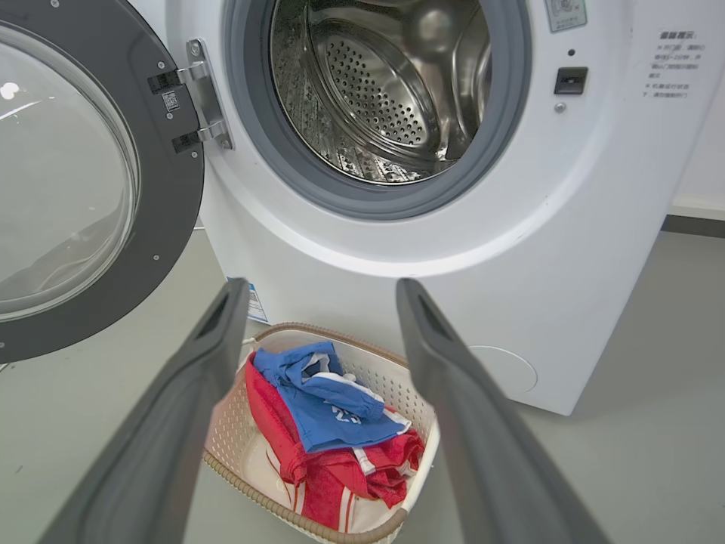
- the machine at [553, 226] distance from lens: 39.7 cm
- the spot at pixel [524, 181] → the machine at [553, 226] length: 5.3 cm
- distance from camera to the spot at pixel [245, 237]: 60.3 cm
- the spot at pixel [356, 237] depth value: 53.0 cm
